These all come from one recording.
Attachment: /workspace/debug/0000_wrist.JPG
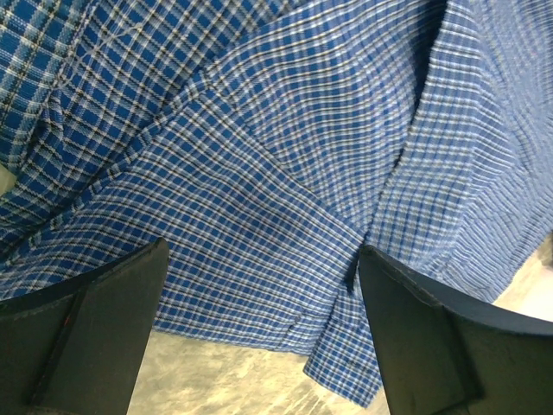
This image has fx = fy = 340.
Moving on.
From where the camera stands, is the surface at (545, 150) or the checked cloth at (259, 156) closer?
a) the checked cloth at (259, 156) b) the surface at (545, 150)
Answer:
a)
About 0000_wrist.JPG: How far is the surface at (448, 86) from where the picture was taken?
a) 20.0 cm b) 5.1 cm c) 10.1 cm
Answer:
a)
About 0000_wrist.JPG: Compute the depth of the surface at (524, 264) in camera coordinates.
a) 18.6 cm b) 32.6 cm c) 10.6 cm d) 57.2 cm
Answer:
d)
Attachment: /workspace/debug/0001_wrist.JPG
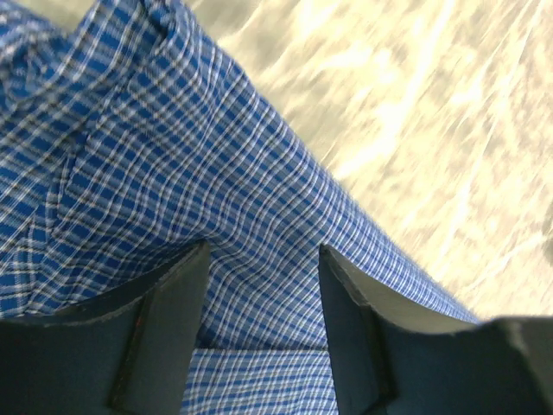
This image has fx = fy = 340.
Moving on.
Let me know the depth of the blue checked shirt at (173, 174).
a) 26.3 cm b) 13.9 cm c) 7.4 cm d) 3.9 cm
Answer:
b)
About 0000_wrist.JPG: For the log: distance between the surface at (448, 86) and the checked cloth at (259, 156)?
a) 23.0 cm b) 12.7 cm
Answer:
b)
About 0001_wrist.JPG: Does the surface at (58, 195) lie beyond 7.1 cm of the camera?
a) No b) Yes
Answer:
b)
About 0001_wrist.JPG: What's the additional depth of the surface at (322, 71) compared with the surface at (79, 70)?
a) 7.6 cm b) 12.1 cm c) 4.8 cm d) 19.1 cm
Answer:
c)
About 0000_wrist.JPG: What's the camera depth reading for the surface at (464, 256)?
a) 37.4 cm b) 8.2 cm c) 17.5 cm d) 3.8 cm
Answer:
a)
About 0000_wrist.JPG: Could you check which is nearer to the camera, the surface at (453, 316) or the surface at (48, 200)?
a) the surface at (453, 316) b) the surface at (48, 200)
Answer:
a)
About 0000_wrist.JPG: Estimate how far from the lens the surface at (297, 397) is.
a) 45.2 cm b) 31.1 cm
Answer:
b)
